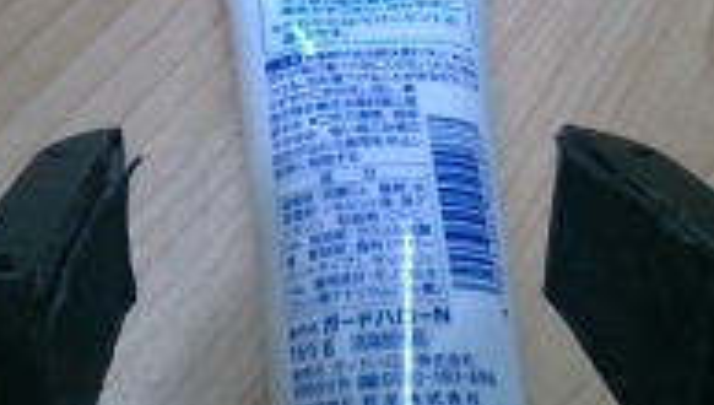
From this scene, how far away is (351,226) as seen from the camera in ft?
0.430

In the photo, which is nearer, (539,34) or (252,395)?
(252,395)

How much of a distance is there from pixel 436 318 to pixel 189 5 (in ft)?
0.303

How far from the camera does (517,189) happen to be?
0.558 feet

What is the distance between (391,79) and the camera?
144 mm

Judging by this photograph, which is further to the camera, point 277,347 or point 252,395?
point 252,395

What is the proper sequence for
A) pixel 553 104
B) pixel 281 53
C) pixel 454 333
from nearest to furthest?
1. pixel 454 333
2. pixel 281 53
3. pixel 553 104

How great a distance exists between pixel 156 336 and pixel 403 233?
0.185 ft

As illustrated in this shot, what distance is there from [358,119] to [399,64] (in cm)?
1.5

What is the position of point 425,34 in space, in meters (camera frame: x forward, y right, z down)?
(0.151, 0.012, -0.032)

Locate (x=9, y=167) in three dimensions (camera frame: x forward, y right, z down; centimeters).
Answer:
(16.0, -7.3, -0.7)

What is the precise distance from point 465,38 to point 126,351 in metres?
0.089

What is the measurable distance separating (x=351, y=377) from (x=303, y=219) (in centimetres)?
2.7

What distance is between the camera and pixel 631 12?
0.600ft

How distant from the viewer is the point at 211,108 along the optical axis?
0.168 metres

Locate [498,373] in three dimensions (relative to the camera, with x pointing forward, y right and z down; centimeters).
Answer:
(12.7, 2.1, 2.6)

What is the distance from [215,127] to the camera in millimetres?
167

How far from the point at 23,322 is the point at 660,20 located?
0.524ft

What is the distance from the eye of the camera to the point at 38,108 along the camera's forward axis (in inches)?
6.47

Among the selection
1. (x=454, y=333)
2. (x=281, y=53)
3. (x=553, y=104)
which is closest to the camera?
(x=454, y=333)

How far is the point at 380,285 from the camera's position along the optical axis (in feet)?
0.416

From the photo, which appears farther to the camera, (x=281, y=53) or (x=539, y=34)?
(x=539, y=34)

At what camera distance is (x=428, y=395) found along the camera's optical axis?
120mm
